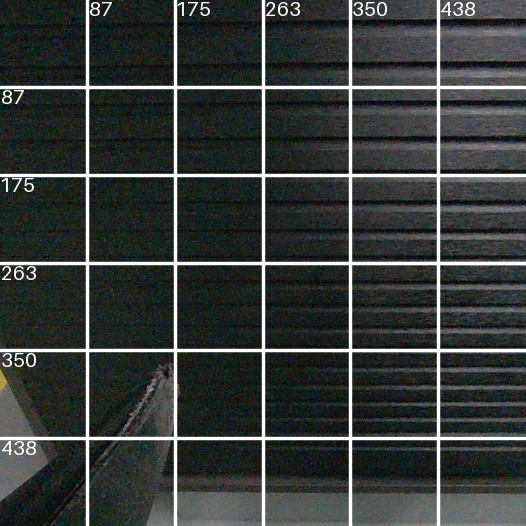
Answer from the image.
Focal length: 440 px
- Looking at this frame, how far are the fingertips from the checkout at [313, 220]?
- Roughly 0.234 metres
